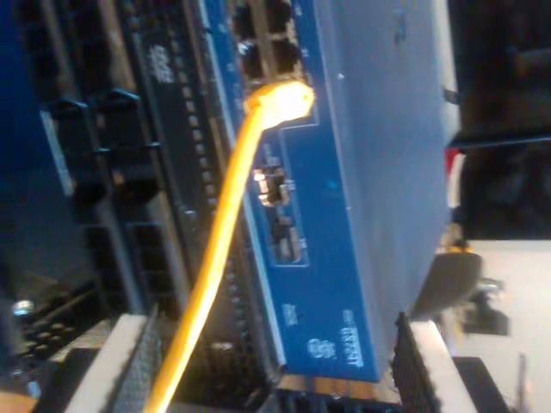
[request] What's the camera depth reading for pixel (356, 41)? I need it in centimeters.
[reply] 22
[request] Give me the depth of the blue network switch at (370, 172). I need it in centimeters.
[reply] 23
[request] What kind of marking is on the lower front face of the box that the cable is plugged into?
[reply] white printed text and symbols
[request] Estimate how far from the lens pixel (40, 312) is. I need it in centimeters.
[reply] 37
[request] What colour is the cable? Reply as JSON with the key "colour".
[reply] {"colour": "yellow"}
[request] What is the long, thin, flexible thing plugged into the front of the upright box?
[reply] a cable
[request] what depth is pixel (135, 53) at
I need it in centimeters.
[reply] 21
